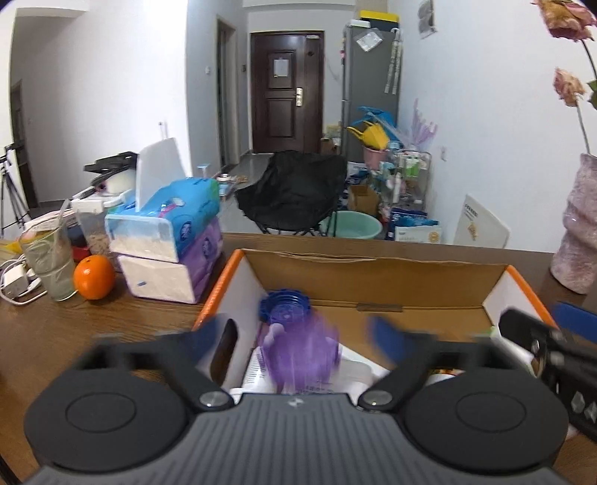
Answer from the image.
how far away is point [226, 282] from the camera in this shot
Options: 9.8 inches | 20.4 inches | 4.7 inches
9.8 inches
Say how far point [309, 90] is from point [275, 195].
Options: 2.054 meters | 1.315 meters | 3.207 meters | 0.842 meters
3.207 meters
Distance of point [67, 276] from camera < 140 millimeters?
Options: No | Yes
No
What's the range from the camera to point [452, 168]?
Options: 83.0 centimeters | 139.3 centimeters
139.3 centimeters
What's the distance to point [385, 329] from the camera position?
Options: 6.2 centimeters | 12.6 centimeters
12.6 centimeters
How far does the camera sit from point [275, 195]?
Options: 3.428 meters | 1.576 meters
1.576 meters
